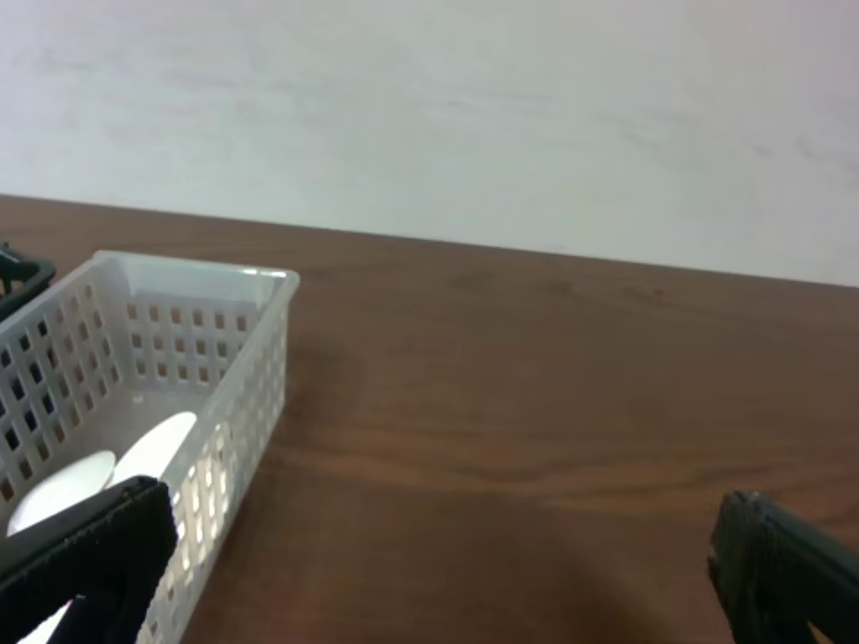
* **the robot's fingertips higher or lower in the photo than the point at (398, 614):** higher
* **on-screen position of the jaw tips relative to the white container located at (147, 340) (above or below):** below
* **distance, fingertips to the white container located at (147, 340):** 316 mm
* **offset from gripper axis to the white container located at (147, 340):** left by 180 mm, then down by 88 mm
